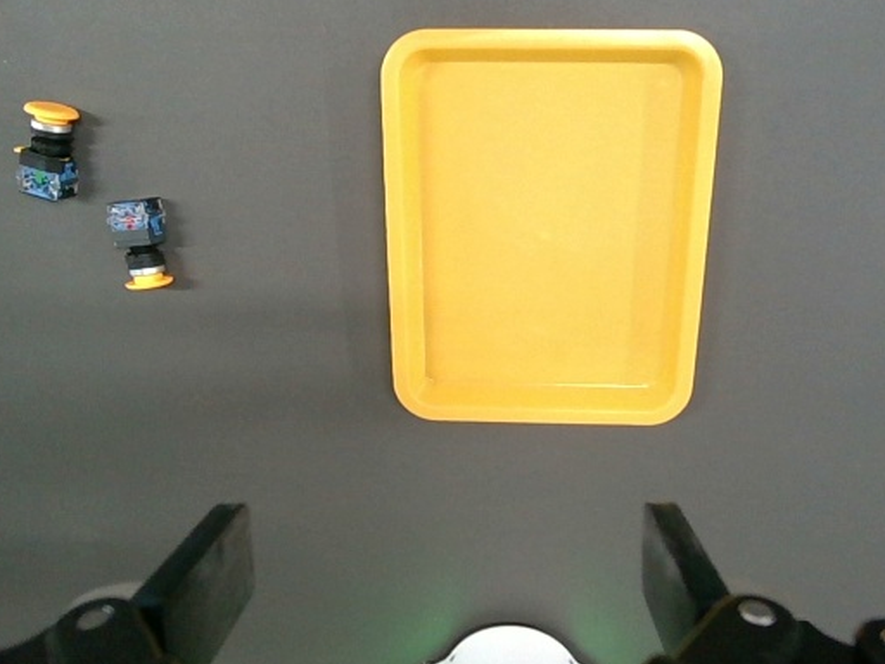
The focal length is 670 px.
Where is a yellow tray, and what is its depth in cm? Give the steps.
Pixel: (552, 151)
Opposite edges: (547, 421), (552, 30)
Size in the image = sqrt((552 - 547)**2 + (421 - 30)**2) = 391 px
Actual size ~ 33.4 cm
Depth = focal length * actual size / size in the image = 670 * 33.4 / 391 = 57.2 cm
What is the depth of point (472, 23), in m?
0.538
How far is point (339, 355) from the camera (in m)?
0.628
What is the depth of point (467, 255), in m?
0.590
